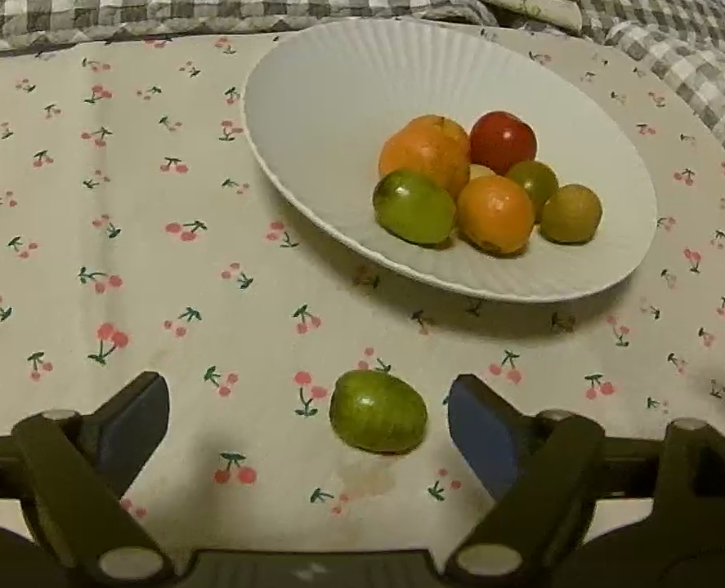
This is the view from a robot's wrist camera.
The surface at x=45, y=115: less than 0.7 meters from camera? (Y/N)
Y
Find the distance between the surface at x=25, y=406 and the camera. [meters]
0.190
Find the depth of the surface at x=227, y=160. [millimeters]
295
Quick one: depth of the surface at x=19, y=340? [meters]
0.204
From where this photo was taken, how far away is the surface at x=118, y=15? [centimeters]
32.6
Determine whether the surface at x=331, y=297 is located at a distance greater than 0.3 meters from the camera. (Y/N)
N
